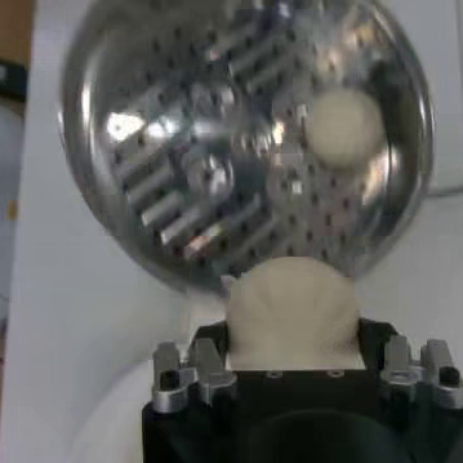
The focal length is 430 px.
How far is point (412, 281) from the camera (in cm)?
55.7
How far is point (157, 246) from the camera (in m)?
0.37
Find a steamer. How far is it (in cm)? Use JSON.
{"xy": [182, 182], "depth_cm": 38.0}
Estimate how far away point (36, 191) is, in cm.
49.9
